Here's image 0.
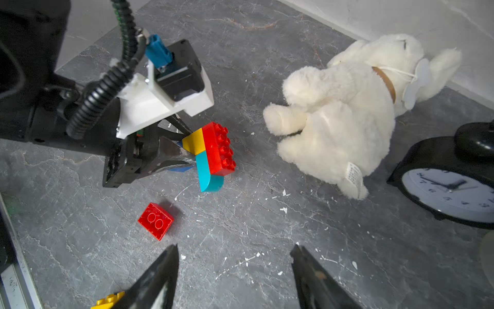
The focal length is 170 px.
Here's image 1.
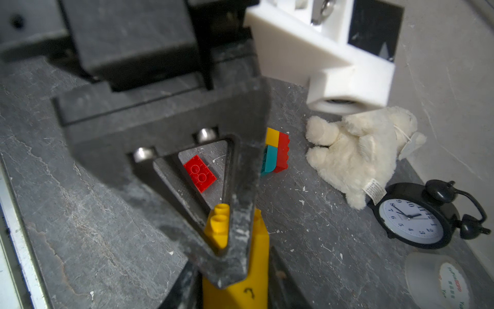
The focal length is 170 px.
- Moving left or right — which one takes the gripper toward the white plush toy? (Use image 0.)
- right
